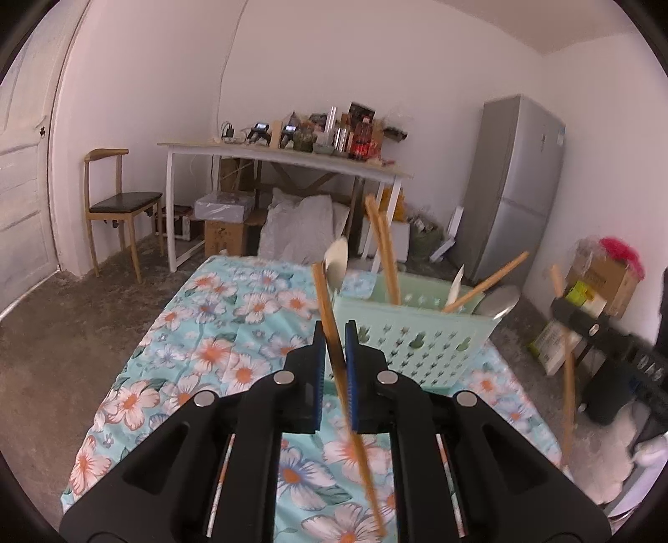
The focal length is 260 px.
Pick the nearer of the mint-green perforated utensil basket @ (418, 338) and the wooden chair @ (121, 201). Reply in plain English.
The mint-green perforated utensil basket is nearer the lens.
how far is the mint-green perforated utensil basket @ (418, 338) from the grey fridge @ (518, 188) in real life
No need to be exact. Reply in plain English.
It's about 2.0 m.
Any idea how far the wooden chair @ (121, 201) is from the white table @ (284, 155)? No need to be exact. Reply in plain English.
Estimated: 0.9 m.
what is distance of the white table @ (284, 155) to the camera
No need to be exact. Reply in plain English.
I'd estimate 1.0 m.
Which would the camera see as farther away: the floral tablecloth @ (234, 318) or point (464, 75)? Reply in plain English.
Point (464, 75).
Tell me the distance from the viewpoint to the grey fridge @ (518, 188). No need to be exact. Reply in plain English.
Approximately 1.5 m.
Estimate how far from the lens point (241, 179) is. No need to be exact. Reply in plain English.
1.7 m, roughly.
